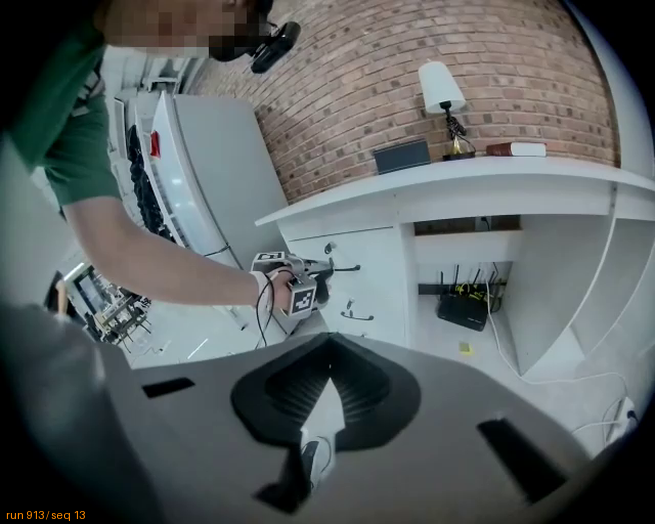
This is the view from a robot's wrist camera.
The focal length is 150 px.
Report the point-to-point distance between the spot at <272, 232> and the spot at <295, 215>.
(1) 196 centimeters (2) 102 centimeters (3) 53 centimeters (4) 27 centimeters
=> (3)
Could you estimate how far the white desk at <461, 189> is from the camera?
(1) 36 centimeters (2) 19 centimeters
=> (2)
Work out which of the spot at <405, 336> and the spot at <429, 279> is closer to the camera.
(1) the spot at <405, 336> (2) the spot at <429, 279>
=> (1)
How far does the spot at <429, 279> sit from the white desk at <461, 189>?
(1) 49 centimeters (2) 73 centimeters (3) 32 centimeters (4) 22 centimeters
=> (2)
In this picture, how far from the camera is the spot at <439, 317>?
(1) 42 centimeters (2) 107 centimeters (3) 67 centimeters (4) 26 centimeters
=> (3)
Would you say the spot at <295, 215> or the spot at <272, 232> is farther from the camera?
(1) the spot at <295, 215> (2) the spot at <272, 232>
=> (2)
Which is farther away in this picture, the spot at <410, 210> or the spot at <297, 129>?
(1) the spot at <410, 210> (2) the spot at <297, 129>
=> (2)
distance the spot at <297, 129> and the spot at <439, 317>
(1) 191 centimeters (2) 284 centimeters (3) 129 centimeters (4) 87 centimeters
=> (3)
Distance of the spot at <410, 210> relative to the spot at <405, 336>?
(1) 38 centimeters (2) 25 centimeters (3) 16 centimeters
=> (1)
